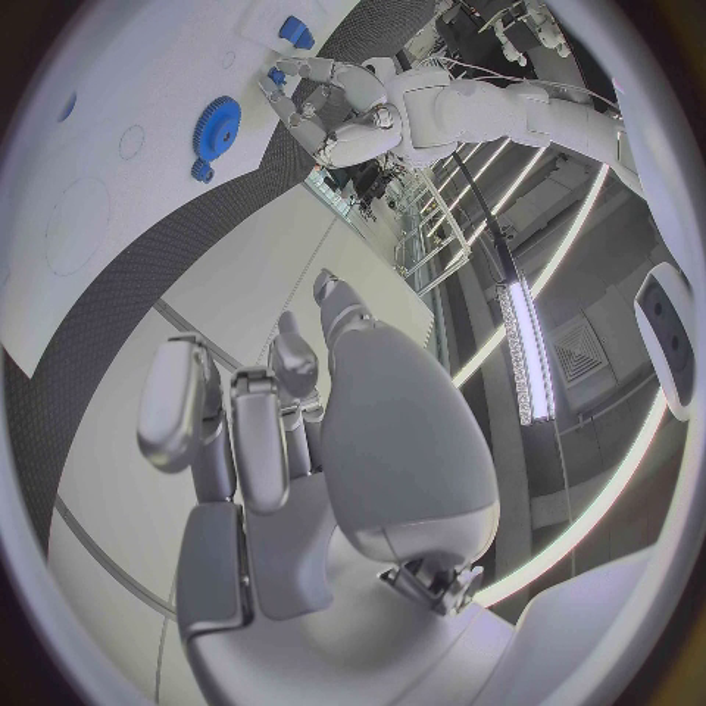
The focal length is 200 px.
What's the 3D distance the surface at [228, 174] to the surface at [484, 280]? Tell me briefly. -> It's about 2.990 metres.
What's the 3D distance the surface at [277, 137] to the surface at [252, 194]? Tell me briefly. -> It's about 0.113 metres.
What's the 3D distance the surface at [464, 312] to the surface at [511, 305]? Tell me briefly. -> It's about 2.242 metres.
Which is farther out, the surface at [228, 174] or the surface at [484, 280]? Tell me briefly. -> The surface at [484, 280] is farther.
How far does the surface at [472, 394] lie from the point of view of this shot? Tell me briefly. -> Around 2.091 metres.
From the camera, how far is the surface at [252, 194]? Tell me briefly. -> Approximately 0.325 metres.
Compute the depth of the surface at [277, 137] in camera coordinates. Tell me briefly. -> Depth: 0.248 metres.
